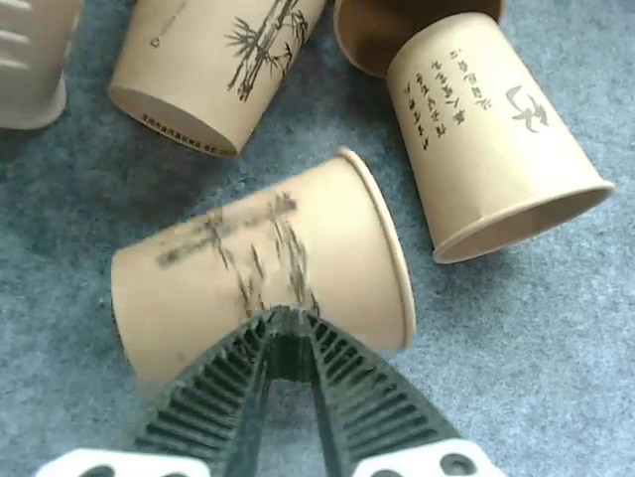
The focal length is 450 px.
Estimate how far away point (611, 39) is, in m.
0.264
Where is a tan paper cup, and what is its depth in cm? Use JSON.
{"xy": [310, 242], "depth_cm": 14.6}
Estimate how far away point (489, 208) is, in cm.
15.3
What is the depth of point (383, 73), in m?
0.221
